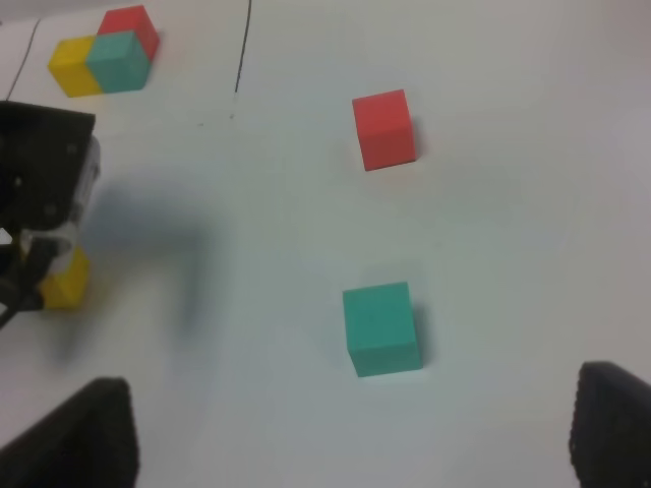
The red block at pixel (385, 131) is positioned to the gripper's right.
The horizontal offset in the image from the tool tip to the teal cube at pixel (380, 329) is 0.029 m to the right.
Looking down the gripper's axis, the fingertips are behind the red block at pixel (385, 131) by 0.345 m.
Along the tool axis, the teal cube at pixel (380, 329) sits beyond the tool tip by 0.206 m.
